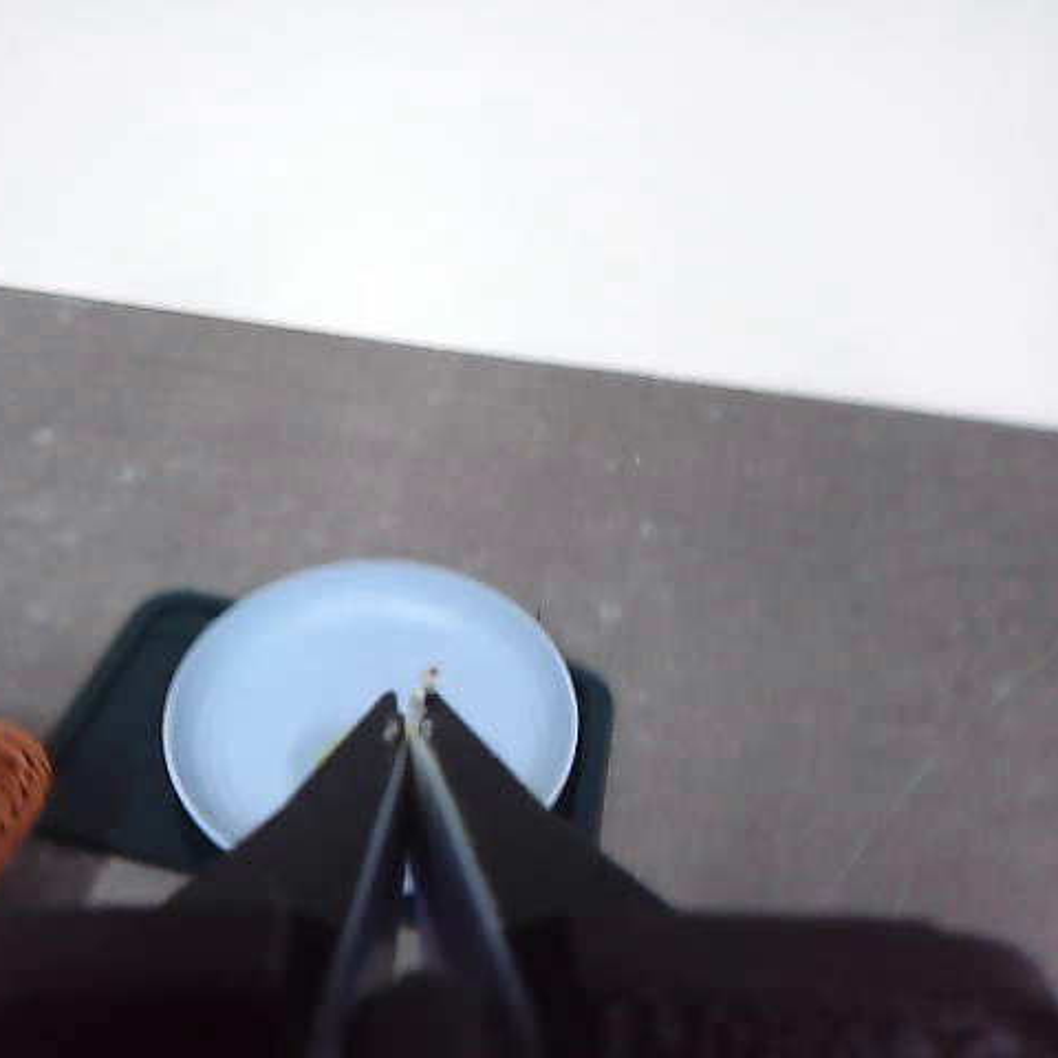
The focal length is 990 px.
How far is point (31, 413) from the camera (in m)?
0.71
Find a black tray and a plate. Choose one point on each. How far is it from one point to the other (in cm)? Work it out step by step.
Black tray: pixel (115, 803), depth ≈ 46.4 cm
Plate: pixel (272, 684), depth ≈ 51.0 cm
Gap in the image plane ≈ 8.2 cm
Depth gap = 51.0 − 46.4 = 4.6 cm
Total distance = √(gap in the image plane² + depth gap²) = √(8.2² + 4.6²) = 9.4 cm
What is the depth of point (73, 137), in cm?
76.8
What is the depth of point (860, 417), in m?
0.74
